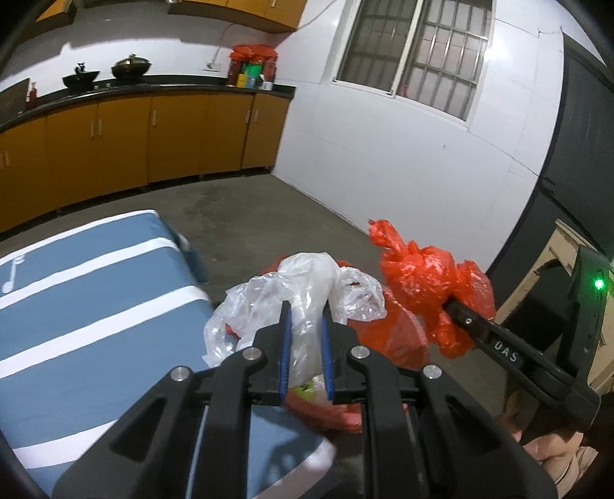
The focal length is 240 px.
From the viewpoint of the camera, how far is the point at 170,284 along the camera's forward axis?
0.282m

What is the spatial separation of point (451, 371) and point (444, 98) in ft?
5.164

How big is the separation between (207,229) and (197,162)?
0.658 m

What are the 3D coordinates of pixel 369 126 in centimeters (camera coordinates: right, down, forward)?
(41.4, -81.5, 134.7)

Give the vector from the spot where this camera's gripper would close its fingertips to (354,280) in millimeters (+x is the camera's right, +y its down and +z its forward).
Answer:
(29, -17, 9)

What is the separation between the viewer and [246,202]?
157.4cm

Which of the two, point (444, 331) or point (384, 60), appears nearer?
point (444, 331)

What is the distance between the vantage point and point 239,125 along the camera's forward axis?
1561 millimetres

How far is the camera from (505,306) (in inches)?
37.76

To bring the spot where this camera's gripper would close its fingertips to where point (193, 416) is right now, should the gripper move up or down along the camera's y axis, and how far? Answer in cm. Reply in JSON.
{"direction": "down", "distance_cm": 1.7}

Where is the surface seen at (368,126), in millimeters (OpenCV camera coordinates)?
(408, -819, 1354)

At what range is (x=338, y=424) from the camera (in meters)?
0.191

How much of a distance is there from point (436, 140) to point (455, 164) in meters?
0.177

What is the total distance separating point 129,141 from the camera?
104.6cm

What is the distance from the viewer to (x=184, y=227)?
1.182m

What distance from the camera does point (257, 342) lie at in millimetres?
85

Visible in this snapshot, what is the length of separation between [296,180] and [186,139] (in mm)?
966

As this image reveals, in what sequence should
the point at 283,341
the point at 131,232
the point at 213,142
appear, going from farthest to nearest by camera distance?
the point at 213,142 → the point at 131,232 → the point at 283,341

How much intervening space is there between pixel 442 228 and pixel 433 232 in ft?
0.212

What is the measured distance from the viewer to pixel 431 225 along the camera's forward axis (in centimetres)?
125.8

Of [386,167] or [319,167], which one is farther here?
[319,167]

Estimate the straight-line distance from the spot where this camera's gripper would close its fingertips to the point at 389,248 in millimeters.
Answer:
97

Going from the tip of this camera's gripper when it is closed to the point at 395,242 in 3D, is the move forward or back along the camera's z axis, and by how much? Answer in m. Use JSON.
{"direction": "forward", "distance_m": 0.055}

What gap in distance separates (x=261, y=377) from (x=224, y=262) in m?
1.047

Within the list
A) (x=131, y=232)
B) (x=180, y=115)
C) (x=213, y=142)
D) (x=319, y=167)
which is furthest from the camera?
(x=319, y=167)

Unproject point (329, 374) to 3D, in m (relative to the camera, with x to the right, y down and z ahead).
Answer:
(0.008, 0.041, 0.070)

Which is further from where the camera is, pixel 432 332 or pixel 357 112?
pixel 357 112
